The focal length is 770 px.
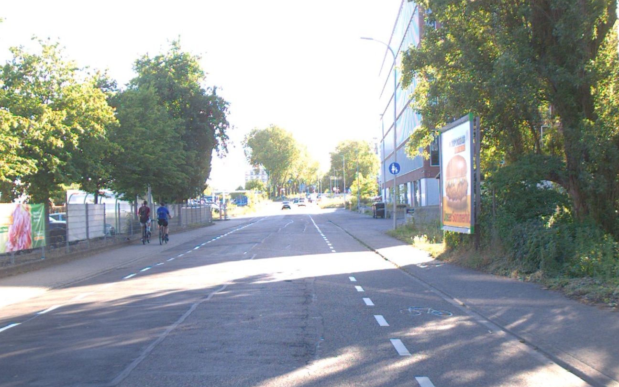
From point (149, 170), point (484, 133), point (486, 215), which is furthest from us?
point (149, 170)

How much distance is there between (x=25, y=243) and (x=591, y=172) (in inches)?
614

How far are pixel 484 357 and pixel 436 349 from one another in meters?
0.59

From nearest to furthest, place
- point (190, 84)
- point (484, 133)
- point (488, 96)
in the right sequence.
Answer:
point (488, 96)
point (484, 133)
point (190, 84)

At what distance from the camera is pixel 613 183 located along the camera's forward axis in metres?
20.4

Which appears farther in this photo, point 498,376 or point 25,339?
point 25,339

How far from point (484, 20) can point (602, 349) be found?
16.2 meters

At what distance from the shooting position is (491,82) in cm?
2011

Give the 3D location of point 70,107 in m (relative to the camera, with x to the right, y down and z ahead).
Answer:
(-8.27, -2.82, 26.86)

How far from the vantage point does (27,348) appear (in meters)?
8.76

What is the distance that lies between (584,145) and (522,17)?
11.1 ft

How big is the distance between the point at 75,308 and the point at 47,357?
462 centimetres

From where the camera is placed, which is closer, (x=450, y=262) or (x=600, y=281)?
(x=600, y=281)

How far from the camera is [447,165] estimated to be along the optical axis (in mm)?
22035

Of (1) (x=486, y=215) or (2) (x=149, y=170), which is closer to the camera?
(1) (x=486, y=215)

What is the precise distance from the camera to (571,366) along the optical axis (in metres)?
7.57

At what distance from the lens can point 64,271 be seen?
74.7 ft

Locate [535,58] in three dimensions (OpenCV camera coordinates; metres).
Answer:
(5.57, -3.18, 18.99)

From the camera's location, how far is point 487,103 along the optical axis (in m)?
21.3

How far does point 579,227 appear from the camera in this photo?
1792 cm

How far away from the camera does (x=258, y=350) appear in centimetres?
819

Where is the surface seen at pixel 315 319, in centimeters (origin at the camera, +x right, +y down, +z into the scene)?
(9, 164, 1054)

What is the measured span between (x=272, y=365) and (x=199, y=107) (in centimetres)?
4714
